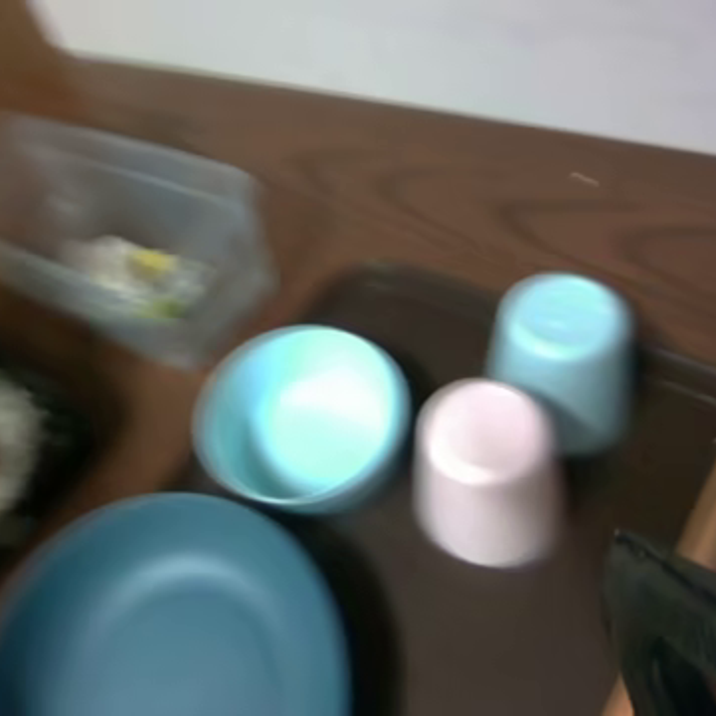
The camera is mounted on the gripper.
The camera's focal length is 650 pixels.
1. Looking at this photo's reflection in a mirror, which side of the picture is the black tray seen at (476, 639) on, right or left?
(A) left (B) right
(A) left
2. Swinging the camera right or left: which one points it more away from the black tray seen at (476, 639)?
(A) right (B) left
(B) left
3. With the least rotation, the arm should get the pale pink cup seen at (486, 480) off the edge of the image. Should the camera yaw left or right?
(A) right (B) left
(B) left
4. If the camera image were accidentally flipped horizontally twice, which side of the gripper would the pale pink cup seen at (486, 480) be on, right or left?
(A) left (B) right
(B) right
